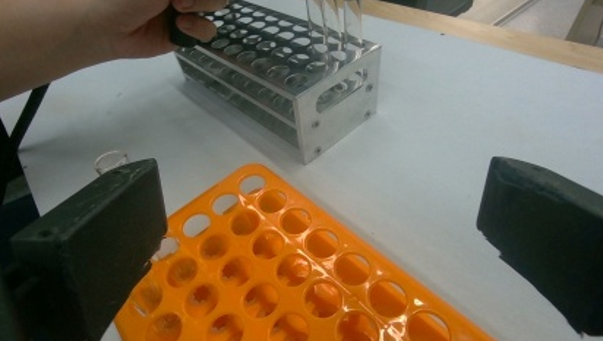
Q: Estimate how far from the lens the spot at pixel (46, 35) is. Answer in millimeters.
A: 251 millimeters.
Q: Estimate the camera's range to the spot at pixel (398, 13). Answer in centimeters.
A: 53.5 centimeters.
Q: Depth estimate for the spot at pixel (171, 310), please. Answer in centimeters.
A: 16.1 centimeters.
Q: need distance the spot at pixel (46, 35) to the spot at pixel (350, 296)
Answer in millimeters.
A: 300 millimeters.
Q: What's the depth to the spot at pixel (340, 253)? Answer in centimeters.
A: 17.3 centimeters.
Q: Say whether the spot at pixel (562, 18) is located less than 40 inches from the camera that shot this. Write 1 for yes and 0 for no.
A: 0
